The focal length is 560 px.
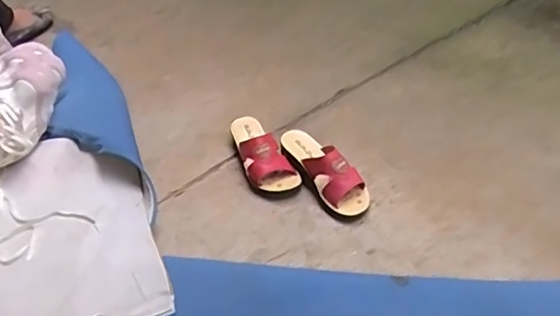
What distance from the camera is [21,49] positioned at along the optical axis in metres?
1.174

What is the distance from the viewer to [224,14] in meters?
1.502

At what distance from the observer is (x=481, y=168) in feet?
3.450

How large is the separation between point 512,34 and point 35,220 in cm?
116.4

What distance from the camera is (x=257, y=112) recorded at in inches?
48.22

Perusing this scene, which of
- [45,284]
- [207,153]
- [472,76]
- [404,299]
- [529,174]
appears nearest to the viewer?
[404,299]

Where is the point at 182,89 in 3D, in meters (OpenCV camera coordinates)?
(-0.227, -0.159, 1.295)

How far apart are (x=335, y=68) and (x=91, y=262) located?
715 mm

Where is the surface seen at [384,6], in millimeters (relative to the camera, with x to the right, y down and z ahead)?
(285, -415, 1544)

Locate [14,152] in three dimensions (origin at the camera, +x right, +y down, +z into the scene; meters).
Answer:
(-0.513, -0.010, 1.071)

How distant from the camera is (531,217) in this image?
958mm

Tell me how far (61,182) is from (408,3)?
102.0cm

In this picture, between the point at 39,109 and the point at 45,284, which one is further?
the point at 39,109

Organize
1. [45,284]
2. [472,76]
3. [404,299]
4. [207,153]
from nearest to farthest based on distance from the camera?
[404,299] → [45,284] → [207,153] → [472,76]

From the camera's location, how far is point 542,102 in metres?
1.173

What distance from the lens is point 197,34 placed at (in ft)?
4.738

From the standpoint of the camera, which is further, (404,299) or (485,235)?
(485,235)

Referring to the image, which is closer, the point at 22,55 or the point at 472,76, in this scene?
the point at 22,55

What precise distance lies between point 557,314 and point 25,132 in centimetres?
96.3

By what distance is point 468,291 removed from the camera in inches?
29.77

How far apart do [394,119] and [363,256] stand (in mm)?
364

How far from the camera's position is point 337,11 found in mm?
1531

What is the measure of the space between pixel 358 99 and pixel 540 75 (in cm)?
40.1
